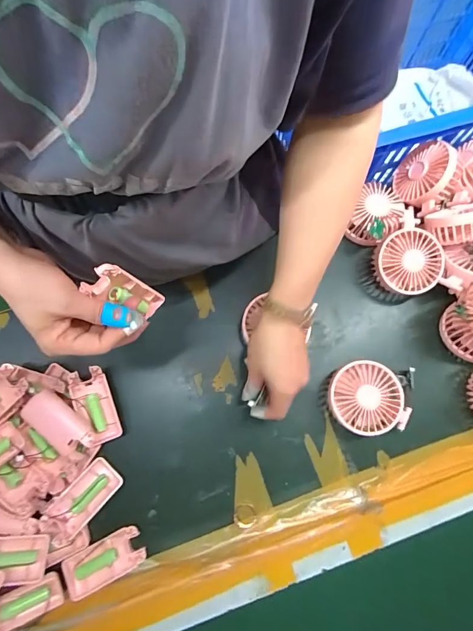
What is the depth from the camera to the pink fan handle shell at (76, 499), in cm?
42.5
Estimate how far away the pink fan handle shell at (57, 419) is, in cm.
42.2
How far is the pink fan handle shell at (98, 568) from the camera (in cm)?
41.4
